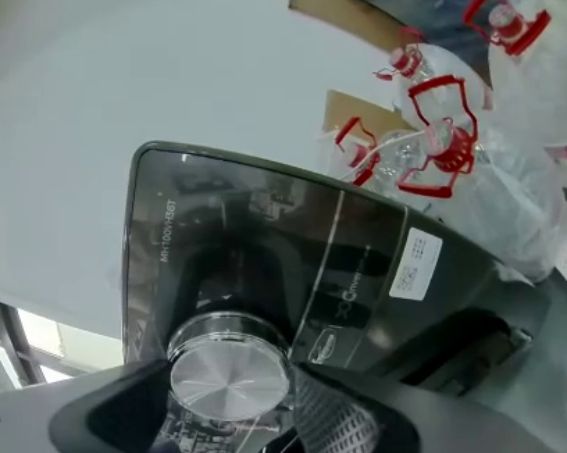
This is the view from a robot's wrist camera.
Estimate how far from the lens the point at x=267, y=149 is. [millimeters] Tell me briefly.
The distance between the lens and the point at x=267, y=149 is 804 millimeters.
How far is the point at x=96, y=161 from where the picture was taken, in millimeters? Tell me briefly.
The point at x=96, y=161 lies at roughly 618 millimeters from the camera.
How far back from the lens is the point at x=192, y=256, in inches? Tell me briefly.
The estimated depth of the point at x=192, y=256 from the camera is 3.5 inches.
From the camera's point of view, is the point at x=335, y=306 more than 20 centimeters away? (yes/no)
no
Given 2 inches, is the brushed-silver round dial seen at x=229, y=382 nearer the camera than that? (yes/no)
no
